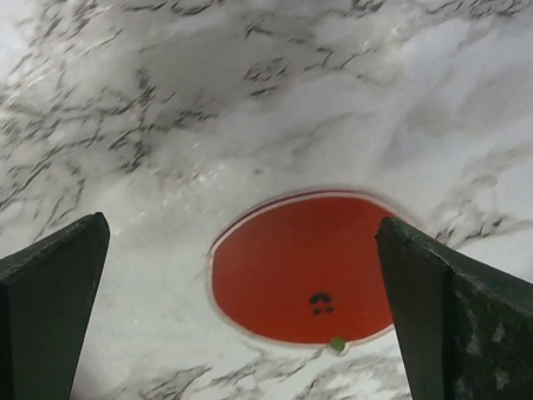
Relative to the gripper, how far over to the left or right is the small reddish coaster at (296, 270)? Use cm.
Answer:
right by 2.1 centimeters
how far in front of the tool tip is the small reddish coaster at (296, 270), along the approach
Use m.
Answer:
approx. 0.008 meters
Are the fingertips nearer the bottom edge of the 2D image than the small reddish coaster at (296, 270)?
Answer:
no
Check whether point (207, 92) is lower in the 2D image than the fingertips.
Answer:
no
